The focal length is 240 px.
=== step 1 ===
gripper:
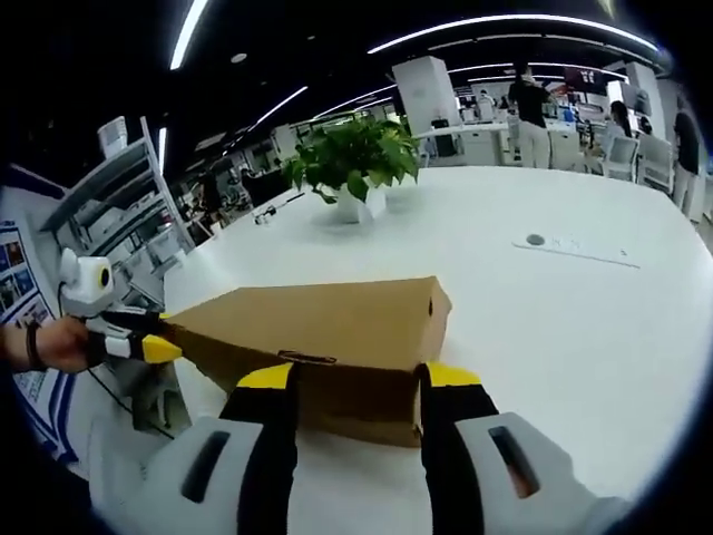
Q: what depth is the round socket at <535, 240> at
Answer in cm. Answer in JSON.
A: {"result_cm": 35.5}
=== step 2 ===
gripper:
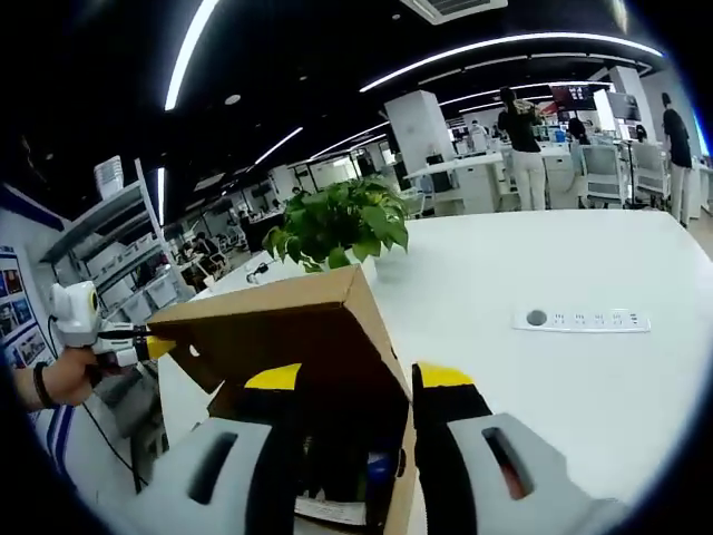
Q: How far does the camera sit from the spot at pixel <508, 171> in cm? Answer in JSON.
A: {"result_cm": 216.9}
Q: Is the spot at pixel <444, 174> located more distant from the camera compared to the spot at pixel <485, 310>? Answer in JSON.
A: {"result": true}
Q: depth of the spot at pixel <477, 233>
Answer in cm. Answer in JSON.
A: {"result_cm": 68.3}
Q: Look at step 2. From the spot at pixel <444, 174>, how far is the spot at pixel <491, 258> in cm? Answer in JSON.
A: {"result_cm": 436.1}
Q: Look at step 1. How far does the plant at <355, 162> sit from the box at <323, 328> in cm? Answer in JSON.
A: {"result_cm": 48.3}
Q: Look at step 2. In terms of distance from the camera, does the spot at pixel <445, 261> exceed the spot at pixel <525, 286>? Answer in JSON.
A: {"result": true}
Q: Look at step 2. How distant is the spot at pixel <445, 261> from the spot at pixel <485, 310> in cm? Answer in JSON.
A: {"result_cm": 23.8}
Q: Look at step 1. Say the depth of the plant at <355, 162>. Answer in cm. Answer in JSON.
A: {"result_cm": 53.6}
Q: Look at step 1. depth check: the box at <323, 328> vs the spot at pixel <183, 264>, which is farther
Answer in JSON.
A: {"result": "spot at pixel <183, 264>"}
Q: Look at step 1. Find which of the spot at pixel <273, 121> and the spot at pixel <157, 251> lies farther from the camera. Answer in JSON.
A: {"result": "spot at pixel <273, 121>"}
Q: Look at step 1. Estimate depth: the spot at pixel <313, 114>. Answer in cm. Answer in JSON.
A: {"result_cm": 535.3}
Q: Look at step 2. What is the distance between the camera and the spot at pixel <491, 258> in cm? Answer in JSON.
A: {"result_cm": 52.6}
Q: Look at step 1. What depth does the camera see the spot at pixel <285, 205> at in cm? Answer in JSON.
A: {"result_cm": 122.5}
